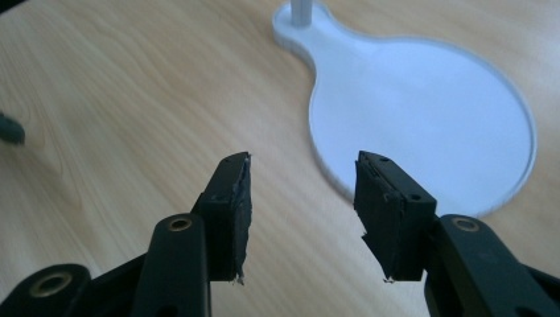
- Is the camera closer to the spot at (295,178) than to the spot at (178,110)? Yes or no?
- Yes.
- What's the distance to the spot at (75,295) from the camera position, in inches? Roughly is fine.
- Approximately 2 inches.
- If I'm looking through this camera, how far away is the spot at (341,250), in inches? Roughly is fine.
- Approximately 8 inches.
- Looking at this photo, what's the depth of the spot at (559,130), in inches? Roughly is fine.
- Approximately 9 inches.
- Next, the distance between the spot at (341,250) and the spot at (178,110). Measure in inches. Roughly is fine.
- Approximately 7 inches.
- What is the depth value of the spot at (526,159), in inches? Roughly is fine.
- Approximately 8 inches.
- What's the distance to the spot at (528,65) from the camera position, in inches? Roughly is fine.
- Approximately 10 inches.
